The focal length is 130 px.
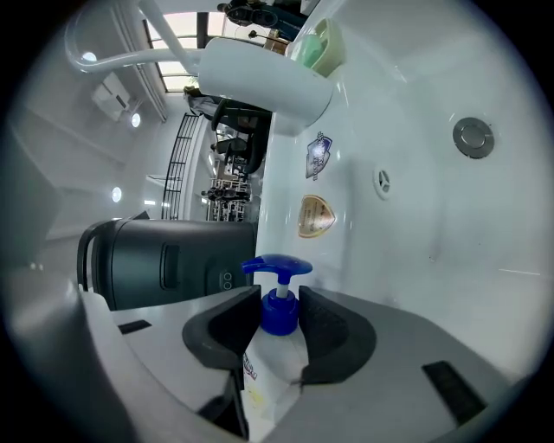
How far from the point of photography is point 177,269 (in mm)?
286

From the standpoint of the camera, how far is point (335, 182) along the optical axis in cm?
9.0

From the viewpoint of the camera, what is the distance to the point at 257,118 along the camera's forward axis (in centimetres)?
78.4

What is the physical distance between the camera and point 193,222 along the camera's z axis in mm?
373

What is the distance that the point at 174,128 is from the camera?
3976 mm

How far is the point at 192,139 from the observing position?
4.382m

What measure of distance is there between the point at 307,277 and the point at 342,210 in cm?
6.8

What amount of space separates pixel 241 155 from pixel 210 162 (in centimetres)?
512.2

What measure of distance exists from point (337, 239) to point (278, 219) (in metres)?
0.069

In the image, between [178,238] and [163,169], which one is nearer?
[178,238]

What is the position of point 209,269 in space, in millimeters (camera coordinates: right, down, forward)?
(-189, 127, 316)

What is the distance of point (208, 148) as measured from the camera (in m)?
4.876

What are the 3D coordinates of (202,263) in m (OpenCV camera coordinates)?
(-0.205, 0.110, 0.314)

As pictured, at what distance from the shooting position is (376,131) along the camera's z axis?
65 mm

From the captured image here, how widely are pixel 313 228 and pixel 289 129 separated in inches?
4.27

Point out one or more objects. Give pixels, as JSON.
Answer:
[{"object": "bottle", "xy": [268, 364]}]

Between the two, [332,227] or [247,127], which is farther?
[247,127]

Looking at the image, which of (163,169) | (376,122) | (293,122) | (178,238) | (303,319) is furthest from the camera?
(163,169)
